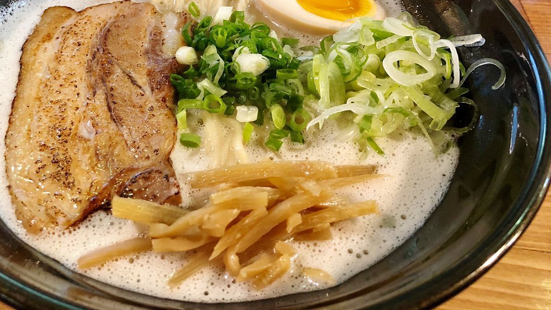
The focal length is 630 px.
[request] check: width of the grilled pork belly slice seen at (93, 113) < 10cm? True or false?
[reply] True
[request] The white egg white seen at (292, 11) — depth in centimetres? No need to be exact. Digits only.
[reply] 27
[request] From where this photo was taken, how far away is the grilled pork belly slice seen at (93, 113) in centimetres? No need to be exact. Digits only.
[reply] 22
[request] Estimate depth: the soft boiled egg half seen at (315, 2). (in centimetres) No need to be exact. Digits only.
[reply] 27
